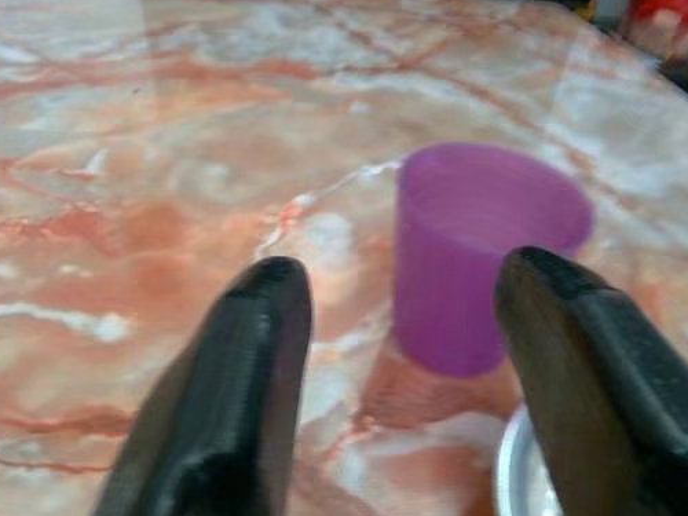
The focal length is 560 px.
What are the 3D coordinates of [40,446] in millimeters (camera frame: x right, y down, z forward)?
(-104, 65, 199)

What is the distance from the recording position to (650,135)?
1.487ft

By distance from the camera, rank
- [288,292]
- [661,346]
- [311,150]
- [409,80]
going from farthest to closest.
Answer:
[409,80]
[311,150]
[288,292]
[661,346]

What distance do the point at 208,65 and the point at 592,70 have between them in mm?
387

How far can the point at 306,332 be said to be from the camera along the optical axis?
10.4 centimetres

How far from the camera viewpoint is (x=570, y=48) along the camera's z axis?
24.64 inches

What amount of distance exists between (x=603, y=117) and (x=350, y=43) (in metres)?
0.25

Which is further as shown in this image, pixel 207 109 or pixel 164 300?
pixel 207 109

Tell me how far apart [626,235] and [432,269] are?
19.6 centimetres

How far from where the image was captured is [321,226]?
1.017ft

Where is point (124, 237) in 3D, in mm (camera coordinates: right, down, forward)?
(-111, -11, 289)

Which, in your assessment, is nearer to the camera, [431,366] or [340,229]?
[431,366]

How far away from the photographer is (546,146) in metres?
0.41

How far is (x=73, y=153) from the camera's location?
348mm

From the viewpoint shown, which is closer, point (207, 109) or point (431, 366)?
point (431, 366)

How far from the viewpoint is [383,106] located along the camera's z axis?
1.452ft

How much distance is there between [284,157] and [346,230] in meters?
0.09

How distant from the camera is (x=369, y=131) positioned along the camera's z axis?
40.7 cm

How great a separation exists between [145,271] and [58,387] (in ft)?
0.23

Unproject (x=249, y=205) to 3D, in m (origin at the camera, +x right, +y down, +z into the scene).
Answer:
(-0.053, -0.030, 0.319)

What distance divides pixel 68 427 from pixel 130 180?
165 mm

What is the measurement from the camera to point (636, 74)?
0.58 m

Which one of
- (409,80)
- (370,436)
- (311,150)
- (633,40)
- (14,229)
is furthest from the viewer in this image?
(633,40)
